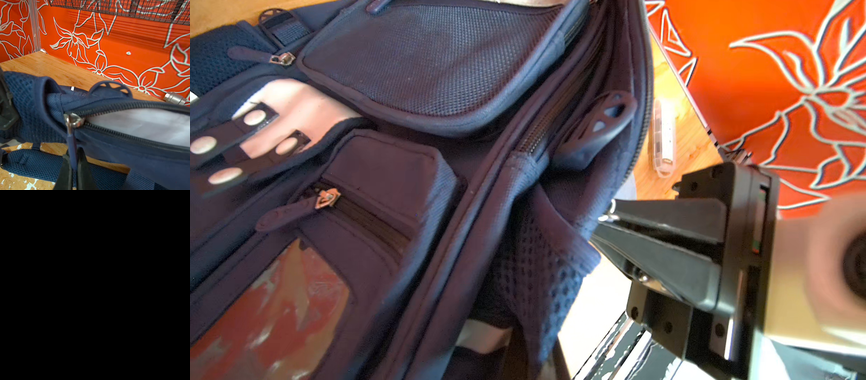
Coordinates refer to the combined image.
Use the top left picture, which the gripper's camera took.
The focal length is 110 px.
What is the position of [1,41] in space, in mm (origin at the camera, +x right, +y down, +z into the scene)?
(-537, -289, 519)

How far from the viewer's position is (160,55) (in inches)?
19.49

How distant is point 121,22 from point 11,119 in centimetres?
55.1

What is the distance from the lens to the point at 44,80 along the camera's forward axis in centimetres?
6.8

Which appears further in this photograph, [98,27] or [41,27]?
[41,27]

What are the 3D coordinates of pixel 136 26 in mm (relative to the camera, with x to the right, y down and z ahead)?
(165, -267, 479)

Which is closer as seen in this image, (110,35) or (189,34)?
(189,34)

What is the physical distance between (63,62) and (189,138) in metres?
0.660

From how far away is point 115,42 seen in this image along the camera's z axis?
0.537 meters

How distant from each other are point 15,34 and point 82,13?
0.431 m

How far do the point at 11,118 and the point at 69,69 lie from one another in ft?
1.835

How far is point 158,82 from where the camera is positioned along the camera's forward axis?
546 millimetres

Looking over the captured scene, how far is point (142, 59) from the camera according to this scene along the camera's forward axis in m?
0.528

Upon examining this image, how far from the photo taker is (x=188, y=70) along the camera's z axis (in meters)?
0.485

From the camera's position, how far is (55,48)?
2.281 ft

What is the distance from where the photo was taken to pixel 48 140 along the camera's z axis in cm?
9.4

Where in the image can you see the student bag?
(148, 164)

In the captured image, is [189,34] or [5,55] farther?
[5,55]
